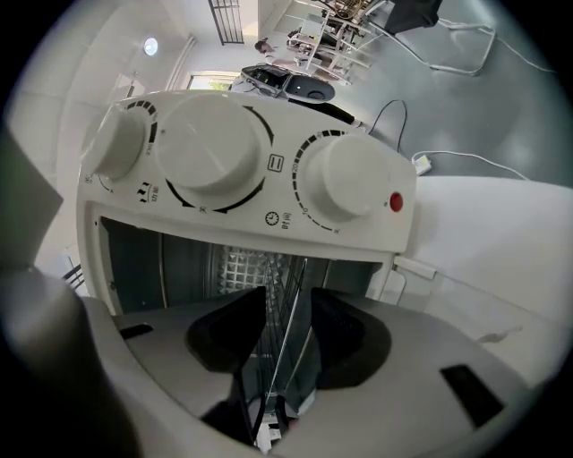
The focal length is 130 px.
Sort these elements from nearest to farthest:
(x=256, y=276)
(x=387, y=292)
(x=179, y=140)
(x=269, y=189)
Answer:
(x=179, y=140), (x=269, y=189), (x=387, y=292), (x=256, y=276)

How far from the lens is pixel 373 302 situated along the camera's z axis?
0.07 metres

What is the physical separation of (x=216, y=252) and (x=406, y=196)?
34.8cm

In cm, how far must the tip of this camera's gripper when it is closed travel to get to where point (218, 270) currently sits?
26.4

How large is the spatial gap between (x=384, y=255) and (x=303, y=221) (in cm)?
6.9

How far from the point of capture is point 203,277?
11.52 inches

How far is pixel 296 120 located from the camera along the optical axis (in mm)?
56

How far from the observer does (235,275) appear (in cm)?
31.3

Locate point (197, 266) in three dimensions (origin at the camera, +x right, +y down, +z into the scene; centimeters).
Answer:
(-22.3, 10.0, 28.7)

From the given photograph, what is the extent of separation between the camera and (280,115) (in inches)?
2.12

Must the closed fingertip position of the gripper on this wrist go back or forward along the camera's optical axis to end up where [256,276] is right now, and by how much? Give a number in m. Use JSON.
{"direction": "forward", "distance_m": 0.217}

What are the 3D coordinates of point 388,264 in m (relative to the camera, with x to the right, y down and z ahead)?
(0.075, 0.030, 0.088)

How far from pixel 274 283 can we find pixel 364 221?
0.31 metres

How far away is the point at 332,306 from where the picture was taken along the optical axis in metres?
0.07

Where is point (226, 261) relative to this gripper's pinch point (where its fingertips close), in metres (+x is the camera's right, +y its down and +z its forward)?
(-0.145, 0.036, 0.198)

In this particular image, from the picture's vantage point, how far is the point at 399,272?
8.3cm

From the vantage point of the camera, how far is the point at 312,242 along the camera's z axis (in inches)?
2.75

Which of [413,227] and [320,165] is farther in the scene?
[413,227]

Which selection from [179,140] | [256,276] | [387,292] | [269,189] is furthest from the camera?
[256,276]

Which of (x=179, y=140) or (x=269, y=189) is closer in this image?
(x=179, y=140)

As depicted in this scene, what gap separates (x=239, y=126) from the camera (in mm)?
39

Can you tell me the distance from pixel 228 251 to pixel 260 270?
0.09 metres

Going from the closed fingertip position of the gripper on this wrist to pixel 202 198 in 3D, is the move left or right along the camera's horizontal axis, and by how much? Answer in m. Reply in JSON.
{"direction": "left", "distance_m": 0.030}

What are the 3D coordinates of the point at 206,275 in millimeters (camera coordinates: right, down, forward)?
(-204, 124, 294)

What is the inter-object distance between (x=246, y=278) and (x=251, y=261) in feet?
0.15

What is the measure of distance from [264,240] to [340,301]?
5.8cm

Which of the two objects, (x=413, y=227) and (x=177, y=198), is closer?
(x=177, y=198)
